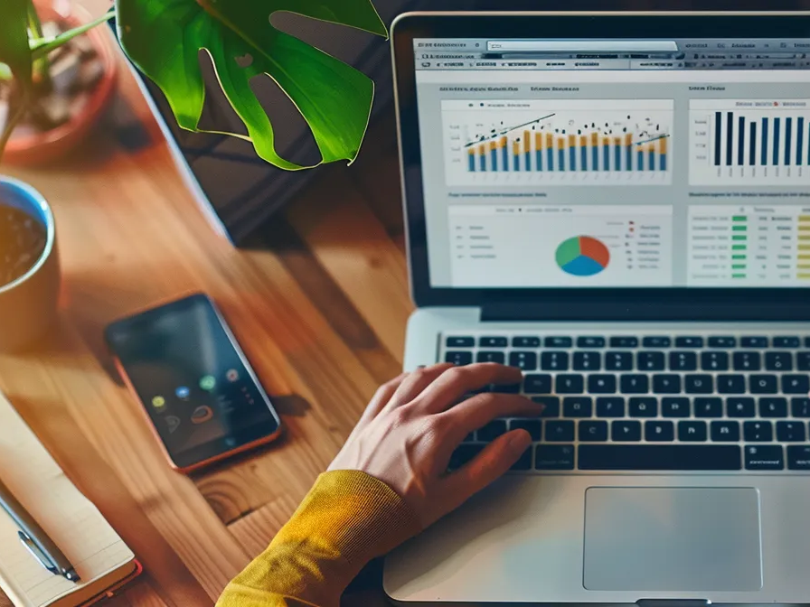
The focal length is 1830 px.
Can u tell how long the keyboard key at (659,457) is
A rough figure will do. 97mm
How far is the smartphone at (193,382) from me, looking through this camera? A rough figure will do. 1132mm
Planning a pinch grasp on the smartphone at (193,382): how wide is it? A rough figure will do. 72mm
